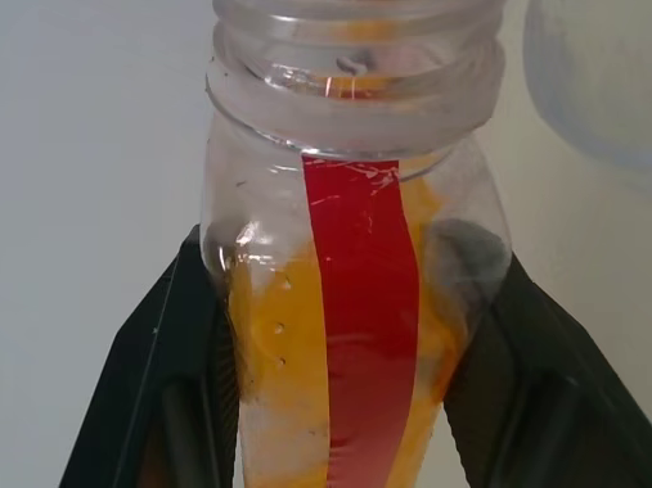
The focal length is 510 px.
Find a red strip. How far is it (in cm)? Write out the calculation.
Pixel: (367, 257)
Endpoints: (325, 323), (416, 316)
Apparent span = √((416 - 325)² + (323 - 316)²) = 91 px
True span ≈ 1.1 cm
Distance from the camera = focal length · true span / apparent span = 510 · 1.1 / 91 = 6.2 cm
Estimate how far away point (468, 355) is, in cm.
6.8
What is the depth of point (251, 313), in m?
0.064
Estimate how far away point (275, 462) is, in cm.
7.9
